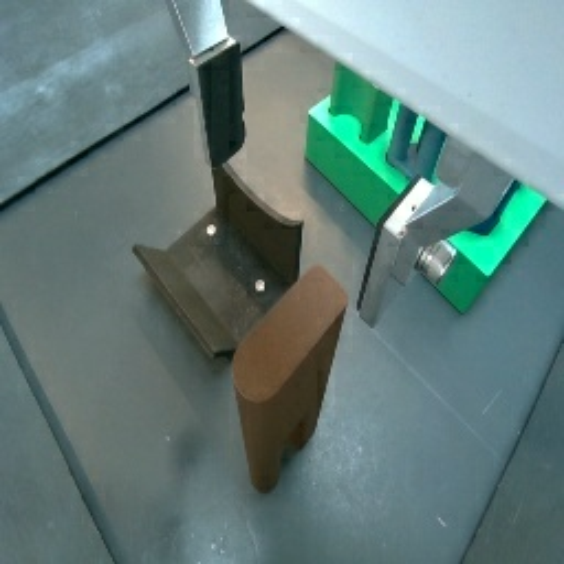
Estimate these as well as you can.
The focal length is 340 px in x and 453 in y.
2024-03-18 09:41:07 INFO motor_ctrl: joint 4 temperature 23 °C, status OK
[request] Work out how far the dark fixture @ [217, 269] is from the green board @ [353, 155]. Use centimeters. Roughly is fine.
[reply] It comes to 17 cm.
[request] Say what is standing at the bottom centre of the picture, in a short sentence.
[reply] It is a brown block with rounded ends and a notch at its base.
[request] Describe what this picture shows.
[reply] A robot gripper's two fingers are held over a grey surface with a brown rounded block, a dark curved cradle and a bright green holder on it.
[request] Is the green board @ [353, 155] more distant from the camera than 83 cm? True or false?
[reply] False
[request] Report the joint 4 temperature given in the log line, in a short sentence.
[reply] The joint 4 temperature is 23 °C.
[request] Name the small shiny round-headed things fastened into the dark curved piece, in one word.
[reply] Screws
